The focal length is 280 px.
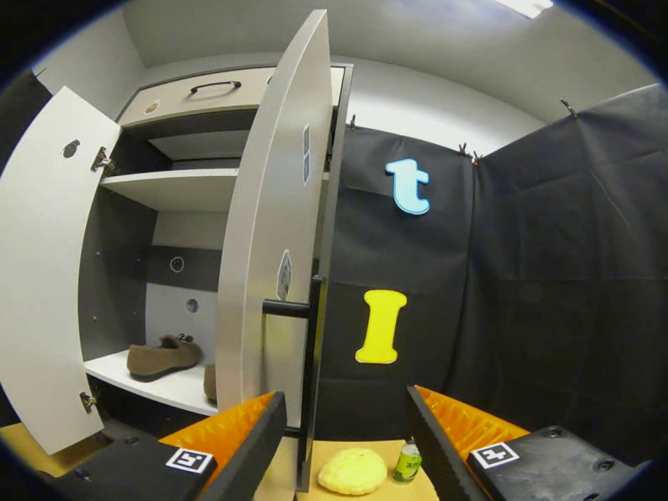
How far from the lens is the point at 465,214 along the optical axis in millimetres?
1054

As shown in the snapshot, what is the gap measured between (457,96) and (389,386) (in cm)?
194.9

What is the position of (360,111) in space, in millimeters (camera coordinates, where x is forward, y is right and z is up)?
(1226, 132, 830)

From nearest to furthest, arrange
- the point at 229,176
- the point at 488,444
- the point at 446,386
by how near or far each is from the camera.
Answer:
the point at 488,444, the point at 229,176, the point at 446,386

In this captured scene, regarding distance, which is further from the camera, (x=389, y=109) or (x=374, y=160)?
(x=389, y=109)

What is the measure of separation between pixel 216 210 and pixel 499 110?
1.957m

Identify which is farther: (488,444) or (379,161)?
(379,161)

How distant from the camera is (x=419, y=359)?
3.174ft

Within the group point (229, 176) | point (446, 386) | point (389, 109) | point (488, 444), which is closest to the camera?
point (488, 444)

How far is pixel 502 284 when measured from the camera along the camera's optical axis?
0.818 m

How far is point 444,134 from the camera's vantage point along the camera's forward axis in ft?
4.001

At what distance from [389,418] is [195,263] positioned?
3.363ft

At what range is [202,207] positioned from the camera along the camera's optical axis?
62.6cm

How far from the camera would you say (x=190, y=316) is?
2.085 feet

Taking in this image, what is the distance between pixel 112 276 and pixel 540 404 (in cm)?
123.6

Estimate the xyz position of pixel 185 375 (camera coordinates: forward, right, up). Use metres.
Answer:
(0.471, -0.336, -0.310)

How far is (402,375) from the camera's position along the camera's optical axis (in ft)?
3.137

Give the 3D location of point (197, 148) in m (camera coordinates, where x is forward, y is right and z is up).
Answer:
(0.609, -0.365, 0.320)

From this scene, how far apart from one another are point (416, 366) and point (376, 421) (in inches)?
13.11

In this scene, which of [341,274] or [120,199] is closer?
[120,199]

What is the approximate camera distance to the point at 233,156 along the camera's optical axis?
0.669 metres

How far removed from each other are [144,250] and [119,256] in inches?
4.62

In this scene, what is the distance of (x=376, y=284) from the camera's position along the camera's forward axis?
99.5cm
